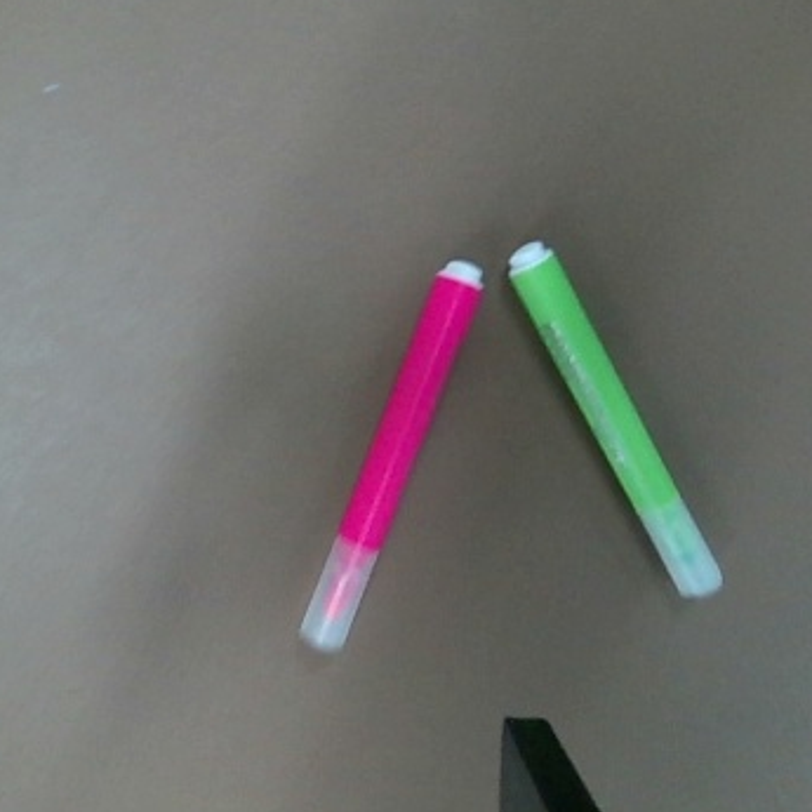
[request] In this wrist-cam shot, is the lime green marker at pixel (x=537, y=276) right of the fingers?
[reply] yes
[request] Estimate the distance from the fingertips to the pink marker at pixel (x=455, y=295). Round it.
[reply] 17 centimeters
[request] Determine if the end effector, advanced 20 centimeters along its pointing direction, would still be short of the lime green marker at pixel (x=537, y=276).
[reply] no
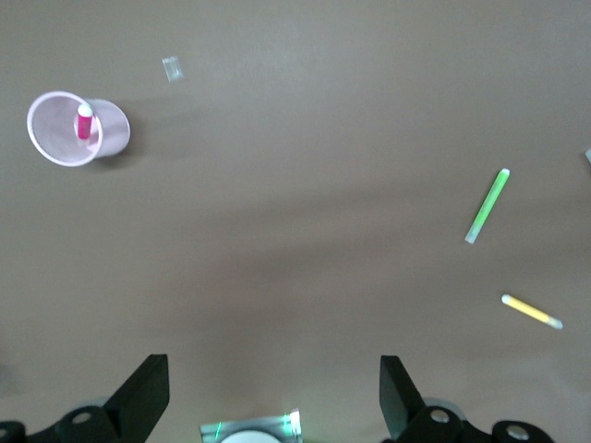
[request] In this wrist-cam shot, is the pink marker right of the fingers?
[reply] no
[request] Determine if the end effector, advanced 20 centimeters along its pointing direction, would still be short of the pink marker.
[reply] yes
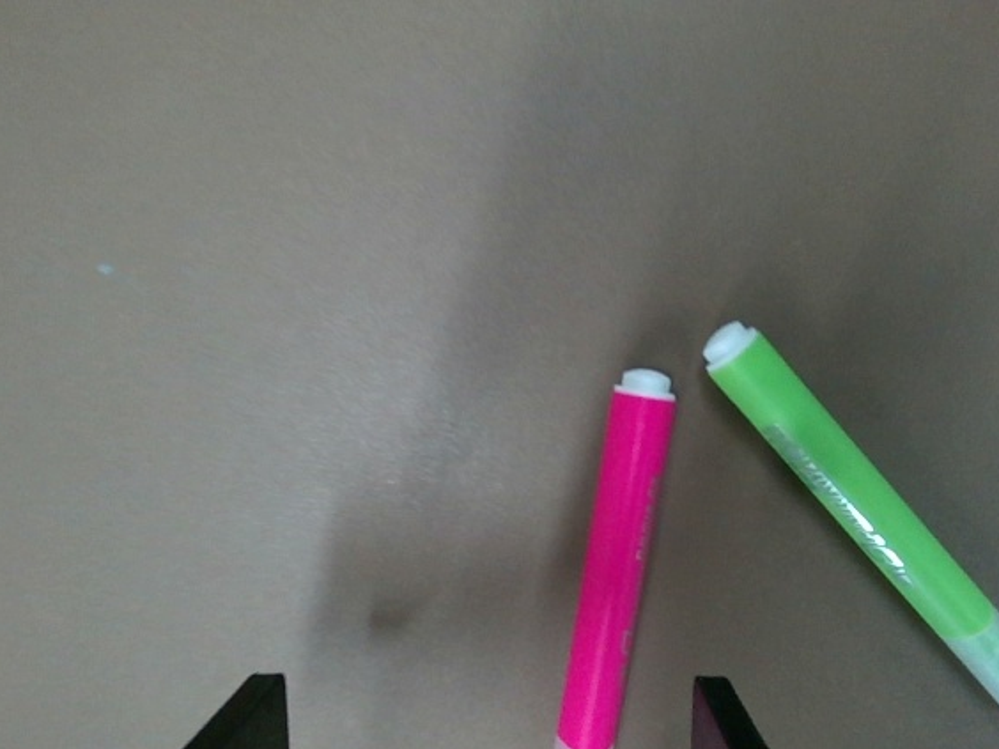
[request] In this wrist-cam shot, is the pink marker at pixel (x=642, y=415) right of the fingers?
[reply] yes
